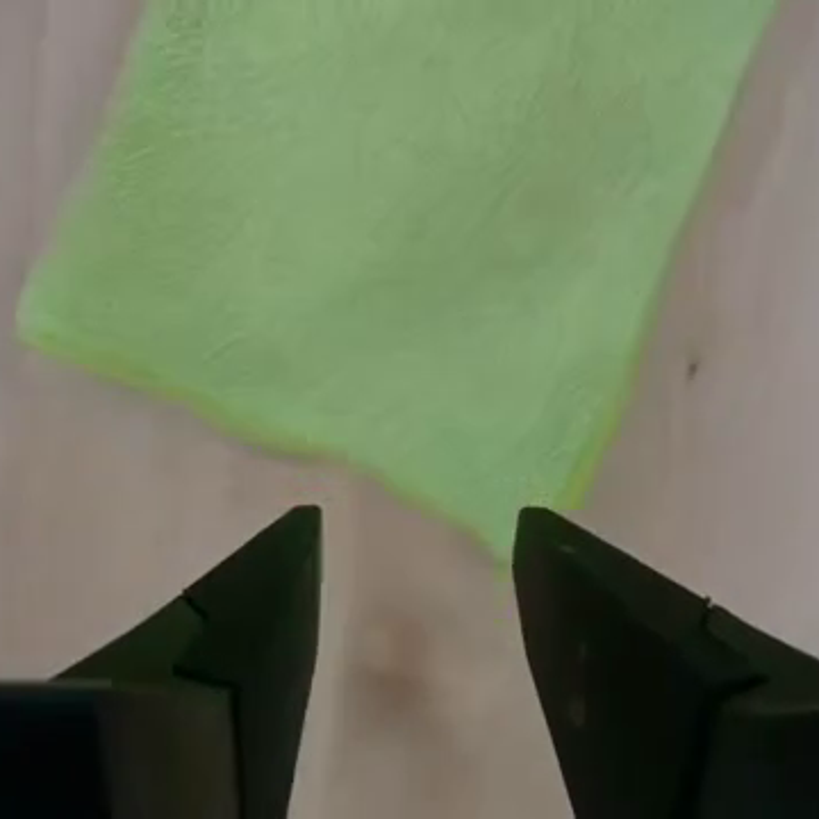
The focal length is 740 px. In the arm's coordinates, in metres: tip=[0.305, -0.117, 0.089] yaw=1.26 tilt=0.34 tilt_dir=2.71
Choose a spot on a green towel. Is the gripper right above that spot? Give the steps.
Green towel: pixel (356, 260)
Where the gripper would land: (379, 482)
Error right in the picture: about -0.006 m
Error up in the picture: about 0.060 m
Picture right, in the arm's axes = (cos(yaw), sin(yaw)) = (cos(1.26), sin(1.26)) = (0.306, 0.952)
Picture up, in the arm's axes = (-sin(yaw), cos(yaw)) = (-0.952, 0.306)
Move = error right * picture right + error up * picture up = -0.006 * (0.306, 0.952) + 0.060 * (-0.952, 0.306) = (-0.059, 0.013) m
Goal = tip + move = (0.305, -0.117) + (-0.059, 0.013) = (0.246, -0.104) m
Length of the move = sqrt((-0.059)^2 + 0.013^2) = 0.060 m
Lined up (within 0.02 m)? 0.060 >= 0.02, so no
